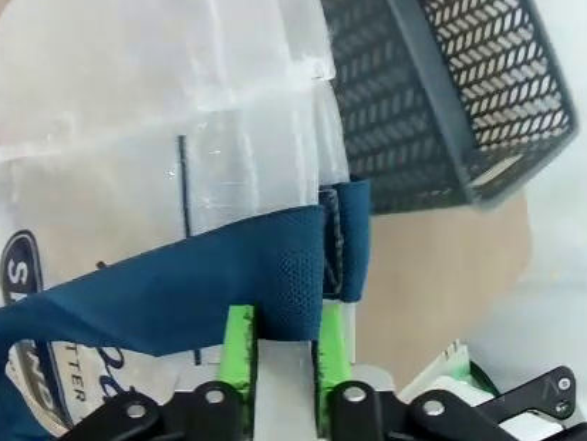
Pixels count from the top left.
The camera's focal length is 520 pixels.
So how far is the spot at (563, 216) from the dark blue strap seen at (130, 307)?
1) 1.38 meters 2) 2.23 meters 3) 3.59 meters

1

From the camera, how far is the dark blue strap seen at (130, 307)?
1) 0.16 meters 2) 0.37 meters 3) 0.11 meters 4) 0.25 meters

1

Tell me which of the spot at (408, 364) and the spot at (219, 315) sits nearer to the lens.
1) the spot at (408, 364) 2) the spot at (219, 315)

2

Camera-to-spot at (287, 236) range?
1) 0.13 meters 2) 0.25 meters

1

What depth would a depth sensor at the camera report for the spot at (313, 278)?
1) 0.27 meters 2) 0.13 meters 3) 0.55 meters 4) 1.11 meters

2

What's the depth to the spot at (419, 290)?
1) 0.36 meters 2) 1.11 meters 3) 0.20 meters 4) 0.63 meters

4

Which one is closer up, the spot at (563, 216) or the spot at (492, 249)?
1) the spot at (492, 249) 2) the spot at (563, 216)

1

